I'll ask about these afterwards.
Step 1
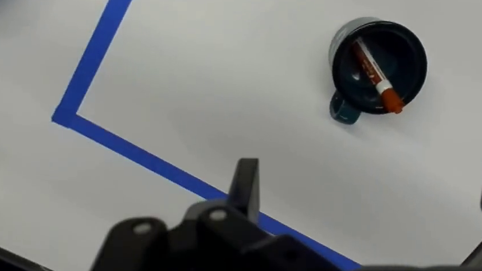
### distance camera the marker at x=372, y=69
46.3cm.

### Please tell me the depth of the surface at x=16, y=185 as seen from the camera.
65.4cm.

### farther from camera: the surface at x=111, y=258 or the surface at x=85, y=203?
The surface at x=85, y=203.

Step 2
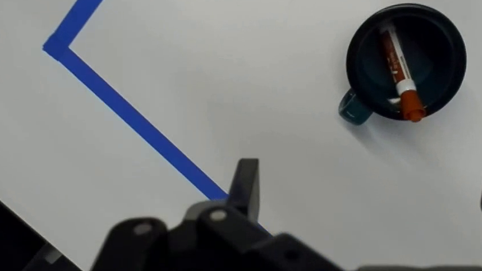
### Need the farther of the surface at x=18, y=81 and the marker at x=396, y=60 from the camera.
The surface at x=18, y=81.

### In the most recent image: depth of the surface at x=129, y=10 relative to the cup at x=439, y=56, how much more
12.6cm.

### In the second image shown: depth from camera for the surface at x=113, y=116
56.1cm.

